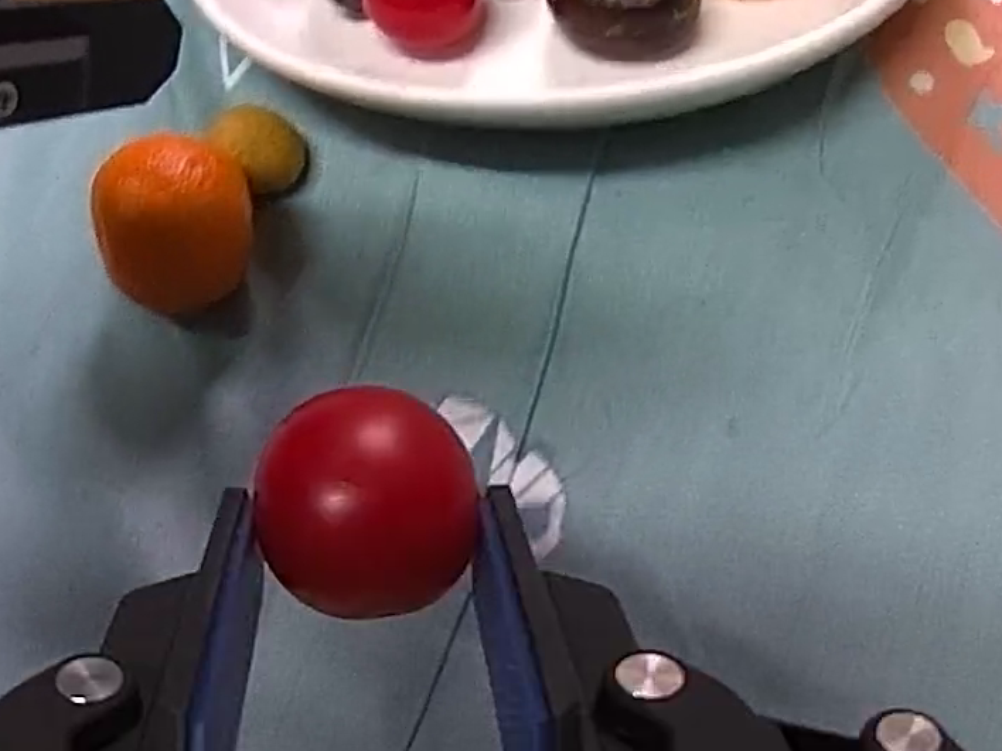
- Estimate the camera's range to the smooth red tomato seen at (367, 499). Measure in cm. Tell me briefly.
- The range from the camera to the smooth red tomato seen at (367, 499) is 10.5 cm.
- Estimate the camera's range to the white plate seen at (739, 65). Measure in cm. Tell me briefly.
- The range from the camera to the white plate seen at (739, 65) is 17.3 cm.
- Estimate the camera's range to the small greenish fruit seen at (261, 146). Measure in cm. Tell me briefly.
- The range from the camera to the small greenish fruit seen at (261, 146) is 23.0 cm.
- How much is the width of the smooth red tomato seen at (367, 499)? Measure in cm. Tell me briefly.
- The smooth red tomato seen at (367, 499) is roughly 2.9 cm across.
